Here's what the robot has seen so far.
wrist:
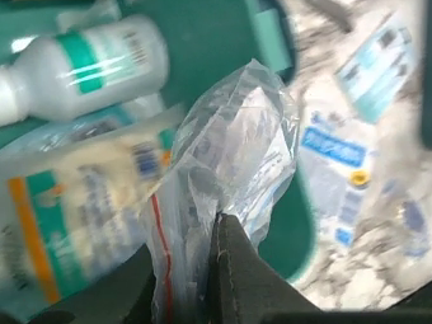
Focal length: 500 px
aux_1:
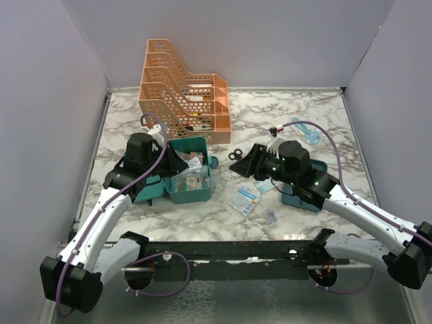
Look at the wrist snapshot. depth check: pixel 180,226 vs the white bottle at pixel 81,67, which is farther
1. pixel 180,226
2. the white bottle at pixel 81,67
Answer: 2
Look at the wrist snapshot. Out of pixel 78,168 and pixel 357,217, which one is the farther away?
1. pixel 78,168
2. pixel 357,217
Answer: 2
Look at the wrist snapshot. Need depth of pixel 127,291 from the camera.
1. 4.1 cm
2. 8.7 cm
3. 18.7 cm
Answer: 2
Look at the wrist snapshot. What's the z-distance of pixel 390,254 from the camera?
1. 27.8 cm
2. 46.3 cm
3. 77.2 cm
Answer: 2
